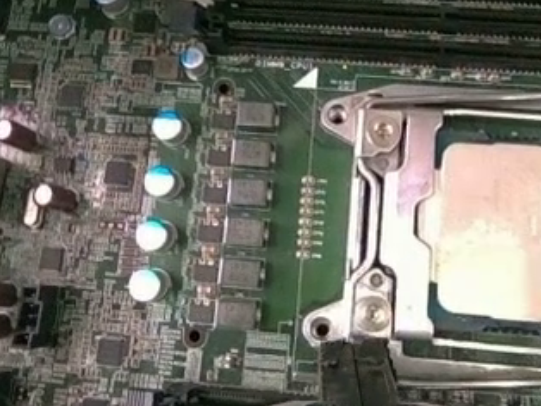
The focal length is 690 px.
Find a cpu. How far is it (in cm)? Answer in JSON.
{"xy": [519, 226], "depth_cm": 16.9}
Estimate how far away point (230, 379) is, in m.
0.170
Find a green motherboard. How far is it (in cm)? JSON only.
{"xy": [109, 202], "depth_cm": 18.4}
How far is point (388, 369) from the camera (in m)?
0.138
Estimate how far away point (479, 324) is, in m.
0.167
